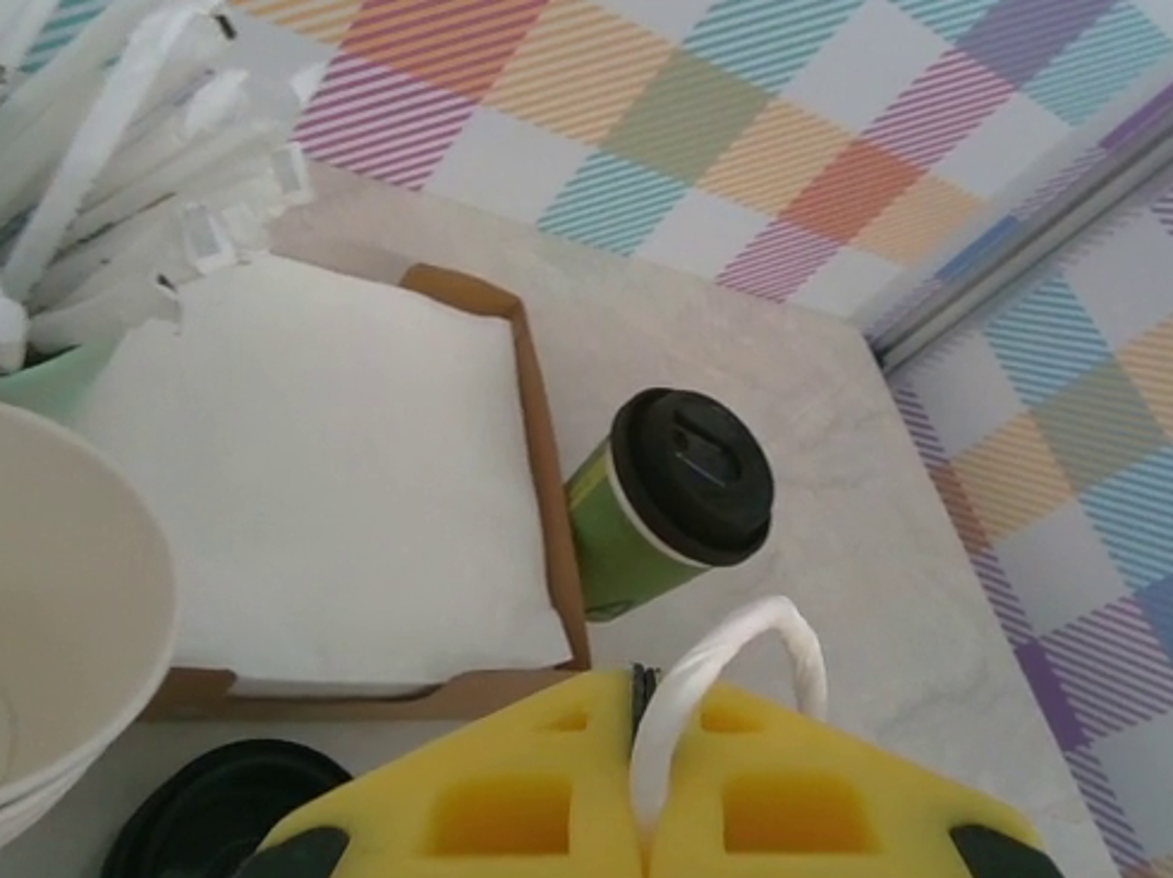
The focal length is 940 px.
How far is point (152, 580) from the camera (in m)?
0.21
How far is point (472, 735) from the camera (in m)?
0.08
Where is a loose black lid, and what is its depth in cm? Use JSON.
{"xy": [199, 872], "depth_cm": 29.7}
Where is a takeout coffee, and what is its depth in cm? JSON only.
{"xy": [661, 510], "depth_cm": 39.5}
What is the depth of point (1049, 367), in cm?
82.5
